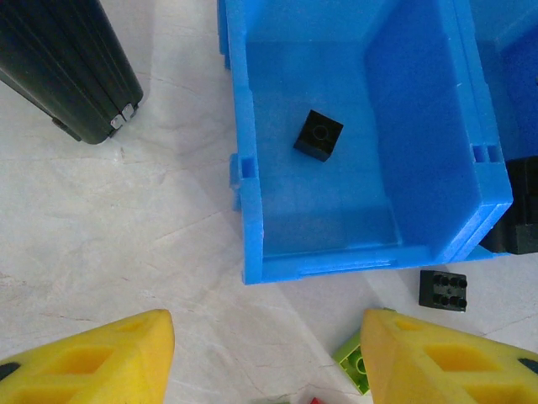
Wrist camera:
If you cut the picture in two and binned the half without the part of the blue tray near <412, 188>, which half, left or right, did you bin?
=> left
Relative to the blue tray near <412, 188>, is steering to the left a move away from or toward it?
=> away from
